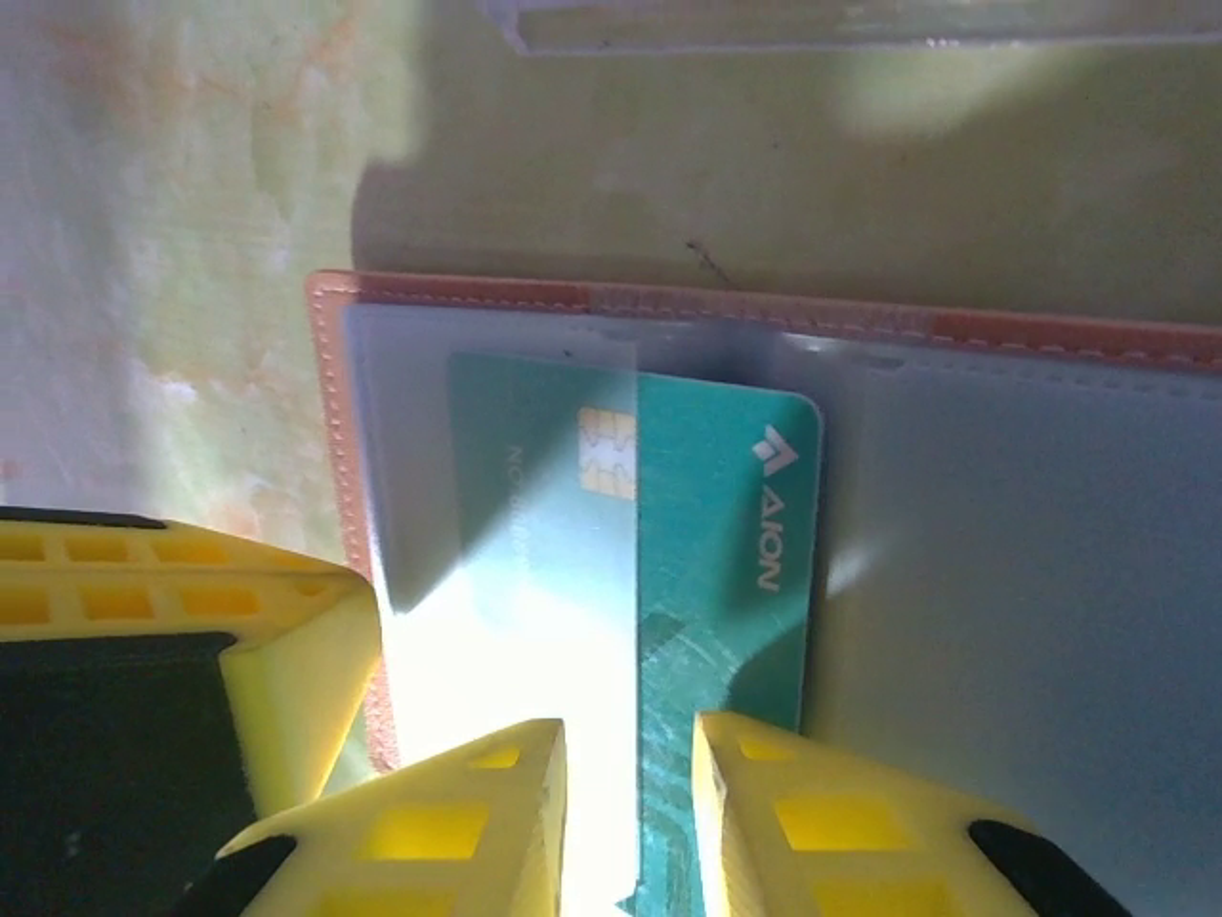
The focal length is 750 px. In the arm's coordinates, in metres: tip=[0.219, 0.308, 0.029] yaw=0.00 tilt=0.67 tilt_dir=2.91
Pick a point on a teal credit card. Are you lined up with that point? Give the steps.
Teal credit card: at (638, 507)
Where the gripper would land if lowered straight down: (658, 726)
Error right in the picture ≈ -0.002 m
Error up in the picture ≈ 0.031 m
Picture right, in the arm's axes = (cos(yaw), sin(yaw)) = (cos(0.00), sin(0.00)) = (1.000, 0.000)
Picture up, in the arm's axes = (-sin(yaw), cos(yaw)) = (0.000, 1.000)
Move = error right × picture right + error up × picture up = -0.002 × (1.000, 0.000) + 0.031 × (0.000, 1.000) = (-0.002, 0.031) m
Target = tip + move = (0.219, 0.308) + (-0.002, 0.031) = (0.217, 0.339) m
Length of the move = √((-0.002)² + 0.031²) = 0.031 m
Lined up (within 0.02 m)? 0.031 ≥ 0.02, so no
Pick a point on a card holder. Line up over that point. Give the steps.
Card holder: at (1016, 606)
Where the gripper would land if lowered straight down: (658, 726)
Error right in the picture ≈ 0.038 m
Error up in the picture ≈ 0.024 m
Picture right, in the arm's axes = (cos(yaw), sin(yaw)) = (cos(0.00), sin(0.00)) = (1.000, 0.000)
Picture up, in the arm's axes = (-sin(yaw), cos(yaw)) = (0.000, 1.000)
Move = error right × picture right + error up × picture up = 0.038 × (1.000, 0.000) + 0.024 × (0.000, 1.000) = (0.038, 0.024) m
Target = tip + move = (0.219, 0.308) + (0.038, 0.024) = (0.257, 0.332) m
Length of the move = √(0.038² + 0.024²) = 0.045 m
Lined up before moving (within 0.02 m)? 0.045 ≥ 0.02, so no
